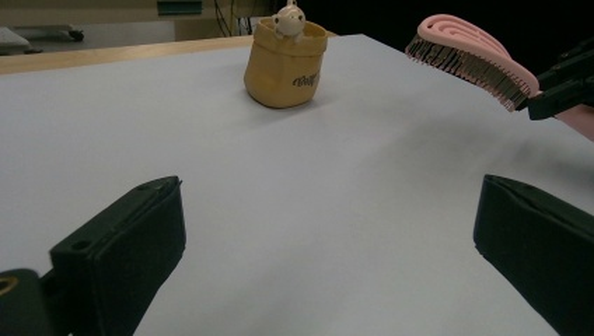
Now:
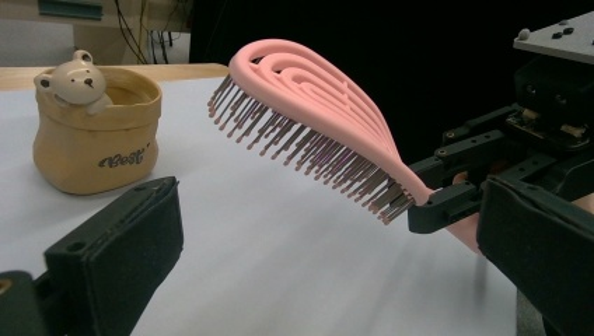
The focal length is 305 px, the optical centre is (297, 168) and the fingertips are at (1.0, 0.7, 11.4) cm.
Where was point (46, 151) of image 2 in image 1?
[259, 76]
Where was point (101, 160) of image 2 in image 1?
[294, 79]
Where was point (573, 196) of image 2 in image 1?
out of view
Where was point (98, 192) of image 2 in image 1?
[288, 106]
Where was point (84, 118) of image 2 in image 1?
[291, 46]
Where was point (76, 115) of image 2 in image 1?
[286, 44]
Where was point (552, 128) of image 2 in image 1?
out of view
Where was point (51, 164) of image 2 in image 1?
[261, 85]
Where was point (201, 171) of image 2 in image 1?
[344, 99]
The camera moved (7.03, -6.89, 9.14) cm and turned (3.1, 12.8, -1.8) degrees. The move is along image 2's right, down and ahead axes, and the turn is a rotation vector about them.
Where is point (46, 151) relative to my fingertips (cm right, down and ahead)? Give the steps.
Same point in image 1: (259, 76)
Lens distortion: small
Corrected for the turn = (259, 76) rotated by (-3.1, -12.8, 1.8) degrees = (191, 87)
Parallax in x = 191 - 46 = 145 px
Pixels from centre = 191 - 297 = -106 px
Depth = (focal length × move right - pixels from centre × move ahead) / parallax = (305 × 7.03 - (-106) × 9.14) / 145 = (2144.15 - (-968.84)) / 145 = 3112.99 / 145 = 21.5 cm
Right of the camera ≈ -17.9 cm
Down from the camera ≈ -1.2 cm
Offset = (right, down, depth) - fingertips = (-17.9, -1.2, 21.5) - (1.0, 0.7, 11.4) = (-18.9, -1.9, 10.1) cm
Between the fingers? no
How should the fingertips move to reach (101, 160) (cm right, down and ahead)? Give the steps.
Same point in image 1: (294, 79)
Lens distortion: small
Corrected for the turn = (294, 79) rotated by (-3.1, -12.8, 1.8) degrees = (228, 93)
Parallax in x = 228 - 101 = 127 px
Pixels from centre = 228 - 297 = -69 px
Depth = (focal length × move right - pixels from centre × move ahead) / parallax = (305 × 7.03 - (-69) × 9.14) / 127 = (2144.15 - (-630.66)) / 127 = 2774.81 / 127 = 21.8 cm
Right of the camera = (x - centre x) × depth / focal length = (101 - 297) × 21.8 / 305 = -14.0 cm
Down from the camera = (y - centre y) × depth / focal length = (160 - 168) × 21.8 / 305 = -0.6 cm
Offset = (right, down, depth) - fingertips = (-14.0, -0.6, 21.8) - (1.0, 0.7, 11.4) = (-15.0, -1.3, 10.4) cm
Between the fingers? no
